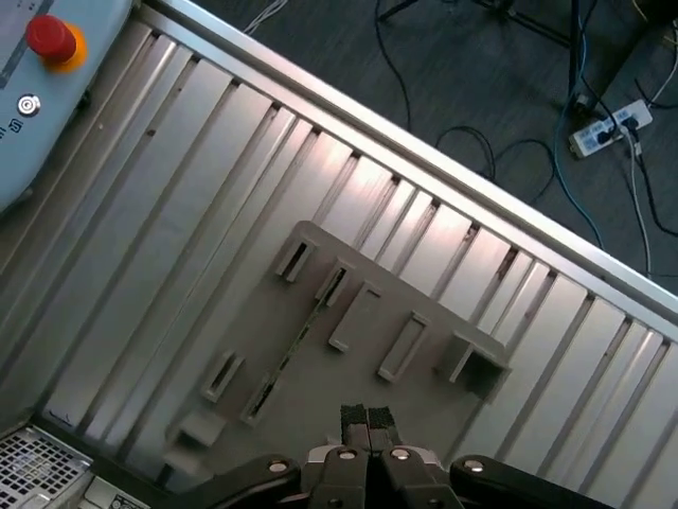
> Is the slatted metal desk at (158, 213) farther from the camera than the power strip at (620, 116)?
No
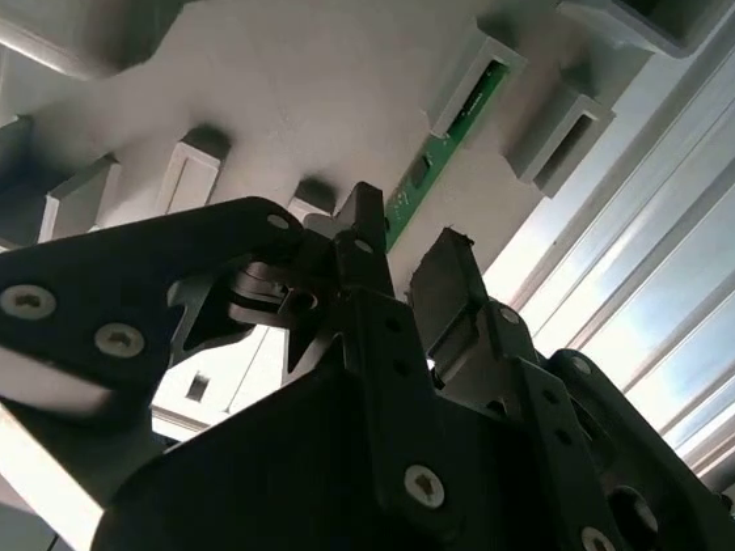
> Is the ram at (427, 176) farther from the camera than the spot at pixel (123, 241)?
Yes
